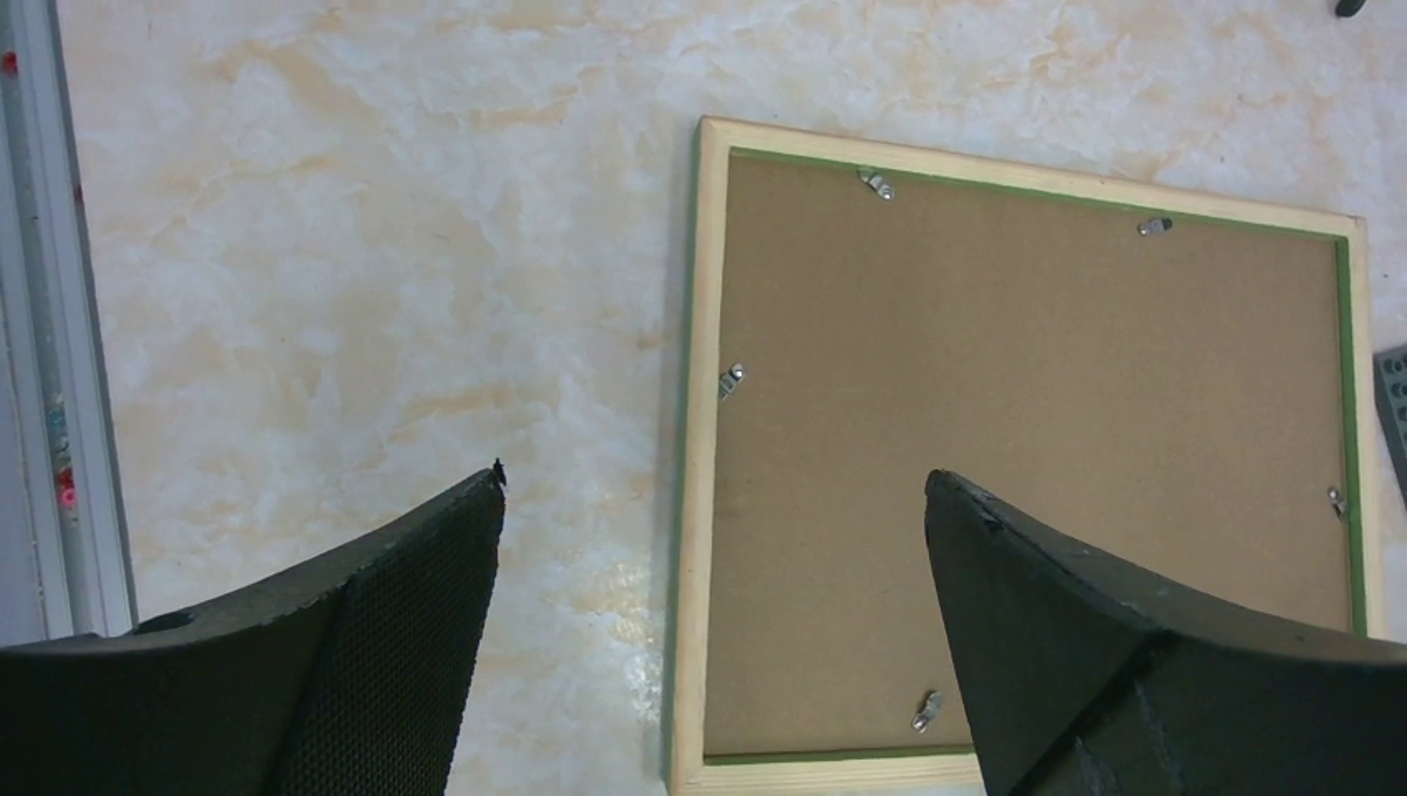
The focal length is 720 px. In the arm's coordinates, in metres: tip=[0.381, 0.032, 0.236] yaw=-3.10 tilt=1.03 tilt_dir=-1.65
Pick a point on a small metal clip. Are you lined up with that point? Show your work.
Small metal clip: pixel (925, 713)
Where the gripper would land, going straight down: (632, 500)
Offset right in the picture ≈ 0.158 m
Offset up in the picture ≈ -0.114 m
Picture right, in the arm's axes = (cos(yaw), sin(yaw)) = (cos(-3.10), sin(-3.10)) = (-0.999, -0.042)
Picture up, in the arm's axes = (-sin(yaw), cos(yaw)) = (0.042, -0.999)
Move = offset right × picture right + offset up × picture up = 0.158 × (-0.999, -0.042) + (-0.114) × (0.042, -0.999) = (-0.163, 0.107) m
Goal = tip + move = (0.381, 0.032) + (-0.163, 0.107) = (0.218, 0.139) m
Distance to move = √((-0.163)² + 0.107²) = 0.195 m
Lined up (within 0.02 m)? 0.195 ≥ 0.02, so no
